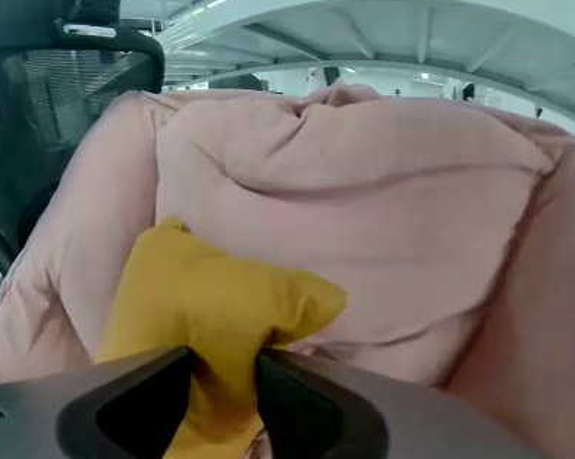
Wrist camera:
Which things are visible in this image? The image shows a yellow cloth-like item, a large padded pink item, dark gripper fingers, part of a dark mesh-backed object and a pale metal frame.
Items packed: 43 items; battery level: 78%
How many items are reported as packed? The number of items reported as packed is 43.
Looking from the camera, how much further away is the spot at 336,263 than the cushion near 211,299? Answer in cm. 5.8 cm.
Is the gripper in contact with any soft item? Yes, soft material is held between its fingers.
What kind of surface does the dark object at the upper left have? It has a fine, see-through mesh surface.
